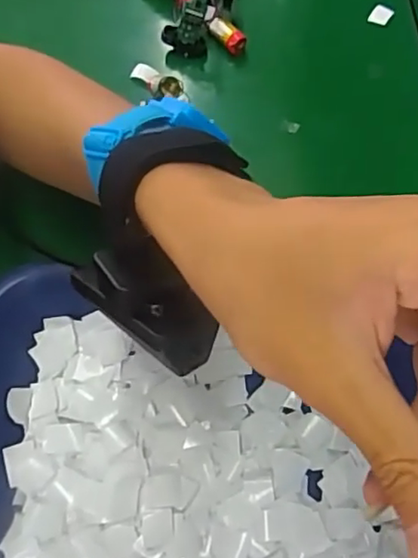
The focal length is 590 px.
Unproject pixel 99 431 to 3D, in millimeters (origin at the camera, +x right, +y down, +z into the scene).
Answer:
(-57, 82, 331)

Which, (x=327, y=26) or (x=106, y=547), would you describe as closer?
(x=106, y=547)

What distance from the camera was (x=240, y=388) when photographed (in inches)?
13.36

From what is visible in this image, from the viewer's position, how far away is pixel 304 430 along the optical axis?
0.326 m

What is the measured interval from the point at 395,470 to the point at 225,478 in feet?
0.600

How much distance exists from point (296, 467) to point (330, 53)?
0.321 meters

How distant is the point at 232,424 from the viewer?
0.331 metres

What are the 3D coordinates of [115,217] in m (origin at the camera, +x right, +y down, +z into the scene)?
(-0.035, -0.024, 0.235)

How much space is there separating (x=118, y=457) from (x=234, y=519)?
7.0cm

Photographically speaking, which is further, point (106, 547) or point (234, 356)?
point (234, 356)

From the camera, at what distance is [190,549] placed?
0.305 metres

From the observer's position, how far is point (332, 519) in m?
0.309

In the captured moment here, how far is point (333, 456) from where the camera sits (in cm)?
32.2

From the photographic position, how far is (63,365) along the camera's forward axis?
0.351 metres

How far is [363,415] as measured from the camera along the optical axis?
0.154 m

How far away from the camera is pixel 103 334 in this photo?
0.356 meters

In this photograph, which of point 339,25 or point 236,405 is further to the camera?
point 339,25

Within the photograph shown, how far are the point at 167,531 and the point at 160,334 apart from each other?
12.7 centimetres

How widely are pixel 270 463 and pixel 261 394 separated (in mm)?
38

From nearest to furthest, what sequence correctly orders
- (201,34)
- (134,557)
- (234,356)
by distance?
(134,557) < (234,356) < (201,34)

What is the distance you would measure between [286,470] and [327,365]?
17.9cm

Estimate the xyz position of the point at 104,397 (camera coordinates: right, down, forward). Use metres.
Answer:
(-0.057, 0.066, 0.344)

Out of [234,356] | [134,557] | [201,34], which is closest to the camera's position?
[134,557]
